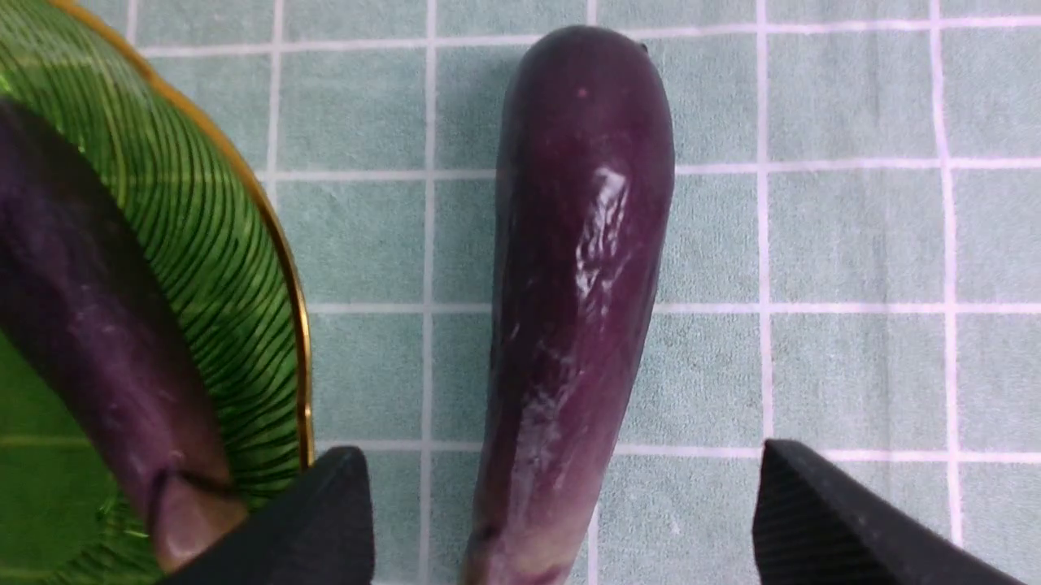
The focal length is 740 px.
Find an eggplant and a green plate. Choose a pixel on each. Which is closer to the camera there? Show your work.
Eggplant: at (587, 153), depth ≈ 16.2 cm
Green plate: at (172, 167), depth ≈ 18.5 cm
Compare the depths: 16.2 < 18.5
Answer: eggplant
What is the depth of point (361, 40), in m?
0.218
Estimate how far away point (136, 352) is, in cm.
18.0
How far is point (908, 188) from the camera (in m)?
0.200
